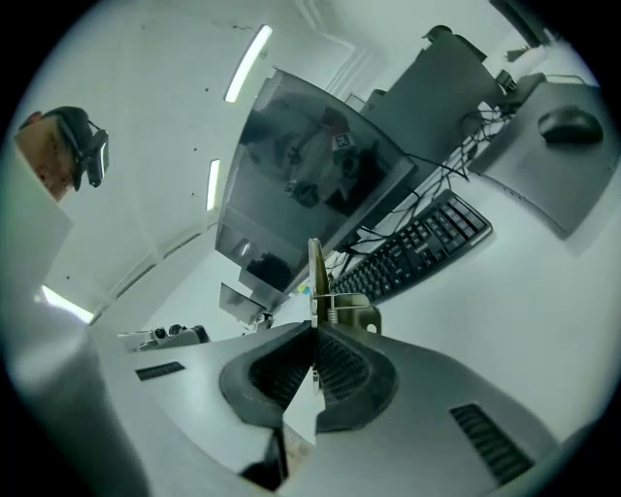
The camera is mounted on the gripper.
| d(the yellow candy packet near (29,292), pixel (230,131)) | Not in frame |
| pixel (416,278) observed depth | 22.4 cm |
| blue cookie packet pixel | Not in view |
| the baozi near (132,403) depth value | Not in the image |
